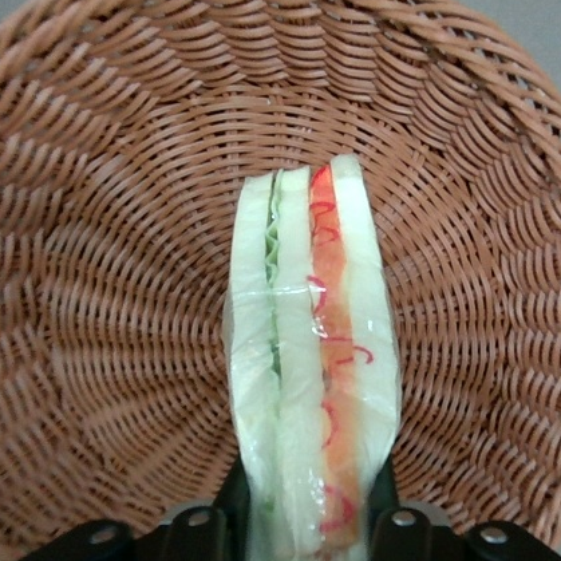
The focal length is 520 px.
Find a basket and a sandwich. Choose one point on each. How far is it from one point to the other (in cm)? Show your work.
Basket: at (86, 251), depth ≈ 23.3 cm
Sandwich: at (313, 346), depth ≈ 14.5 cm
Difference in the image plane ≈ 11.6 cm
Depth difference = 23.3 - 14.5 = 8.8 cm
Distance = √(difference in the image plane² + depth difference²) = √(11.6² + 8.8²) = 14.6 cm
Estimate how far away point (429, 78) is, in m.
0.193
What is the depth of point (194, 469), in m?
0.255
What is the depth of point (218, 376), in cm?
24.4
